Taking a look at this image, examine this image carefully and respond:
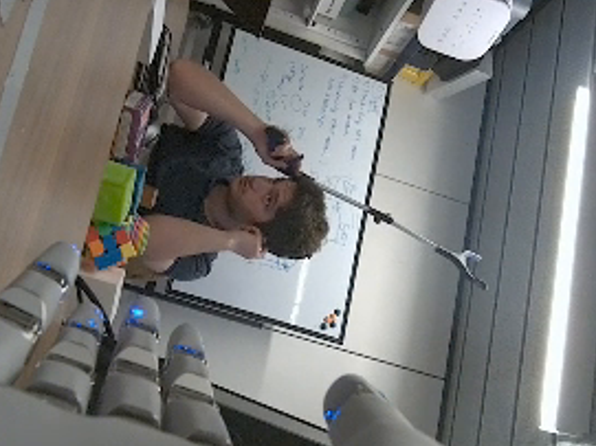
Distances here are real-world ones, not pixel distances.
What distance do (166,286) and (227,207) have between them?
2.290 ft

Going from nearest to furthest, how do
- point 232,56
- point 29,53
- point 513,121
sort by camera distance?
point 29,53 → point 232,56 → point 513,121

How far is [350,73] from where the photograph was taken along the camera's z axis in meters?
2.441

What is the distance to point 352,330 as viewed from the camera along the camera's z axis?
234.1 cm

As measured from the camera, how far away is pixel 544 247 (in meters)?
2.153

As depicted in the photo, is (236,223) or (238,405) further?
(236,223)

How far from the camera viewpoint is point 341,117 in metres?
2.372

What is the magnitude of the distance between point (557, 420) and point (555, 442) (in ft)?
0.533

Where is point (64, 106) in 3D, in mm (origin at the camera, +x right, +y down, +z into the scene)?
(-153, -69, 312)

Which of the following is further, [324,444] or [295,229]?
[295,229]

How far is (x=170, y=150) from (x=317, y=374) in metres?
1.302

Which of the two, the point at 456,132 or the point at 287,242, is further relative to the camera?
the point at 456,132

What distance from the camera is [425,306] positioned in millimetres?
2480

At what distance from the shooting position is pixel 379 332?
7.802ft

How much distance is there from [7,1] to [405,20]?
2387 millimetres

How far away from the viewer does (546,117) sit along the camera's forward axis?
242.2 centimetres

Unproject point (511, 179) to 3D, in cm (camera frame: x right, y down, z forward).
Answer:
(96.0, -16.3, 249.3)

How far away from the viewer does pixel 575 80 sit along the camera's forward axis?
2336 mm

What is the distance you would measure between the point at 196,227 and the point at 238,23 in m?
1.322

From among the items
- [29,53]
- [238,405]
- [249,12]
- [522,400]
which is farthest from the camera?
[522,400]

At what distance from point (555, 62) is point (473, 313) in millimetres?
1086

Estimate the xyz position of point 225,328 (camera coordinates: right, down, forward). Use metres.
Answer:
(-0.337, 0.446, 2.146)

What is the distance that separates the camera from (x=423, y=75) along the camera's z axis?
8.940ft
